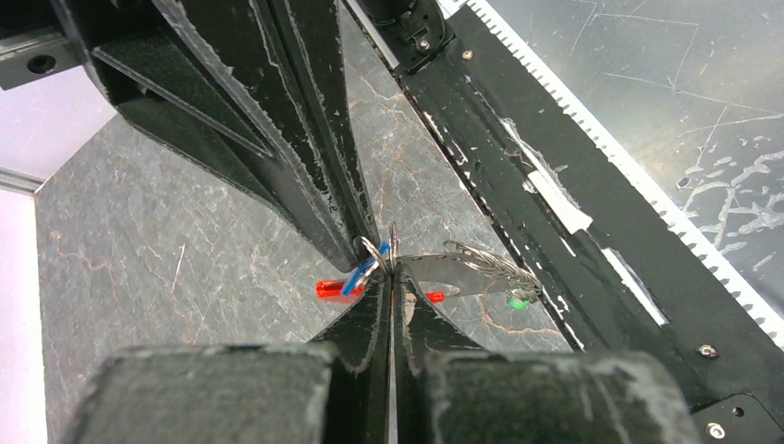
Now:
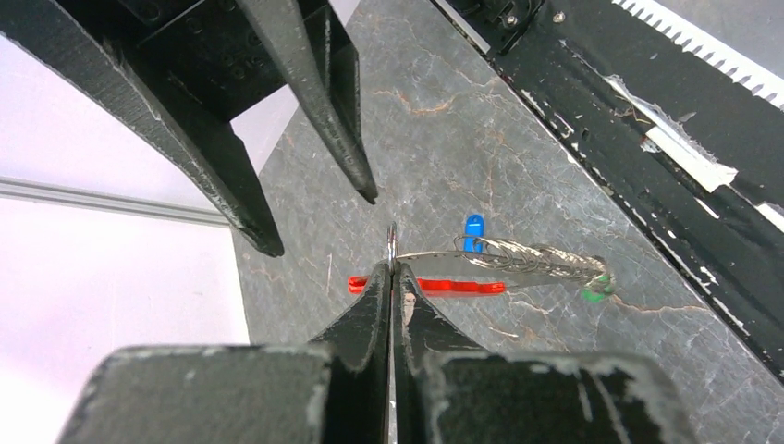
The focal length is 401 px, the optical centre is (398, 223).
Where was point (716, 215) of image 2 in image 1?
[574, 254]
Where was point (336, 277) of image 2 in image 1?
[188, 273]
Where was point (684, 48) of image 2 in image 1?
[564, 111]
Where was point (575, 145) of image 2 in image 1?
[467, 174]
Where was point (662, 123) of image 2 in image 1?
[542, 169]
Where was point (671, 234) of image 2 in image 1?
[539, 265]
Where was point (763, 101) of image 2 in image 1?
[614, 167]
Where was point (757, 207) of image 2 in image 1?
[603, 251]
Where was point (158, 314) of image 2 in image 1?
out of view
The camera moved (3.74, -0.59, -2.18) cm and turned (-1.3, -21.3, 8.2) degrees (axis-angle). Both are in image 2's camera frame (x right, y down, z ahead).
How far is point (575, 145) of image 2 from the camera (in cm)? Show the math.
Same point in image 1: (467, 174)
Lens distortion: small
Without the rotation = (467, 174) rotated by (1.3, 21.3, -8.2) degrees = (629, 134)
Shift in x = 629 - 575 = 54 px
Pixels from centre = 629 - 398 = 231 px
Depth = (focal length * move right - pixels from centre * move ahead) / shift = (401 * 3.74 - 231 * (-2.18)) / 54 = (1499.74 - (-503.58)) / 54 = 2003.32 / 54 = 37.1 cm
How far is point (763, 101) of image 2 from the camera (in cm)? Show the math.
Same point in image 1: (614, 167)
Lens distortion: small
Without the rotation = (614, 167) rotated by (1.3, 21.3, -8.2) degrees = (854, 82)
Shift in x = 854 - 763 = 91 px
Pixels from centre = 854 - 398 = 456 px
Depth = (focal length * move right - pixels from centre * move ahead) / shift = (401 * 3.74 - 456 * (-2.18)) / 91 = (1499.74 - (-994.08)) / 91 = 2493.82 / 91 = 27.4 cm
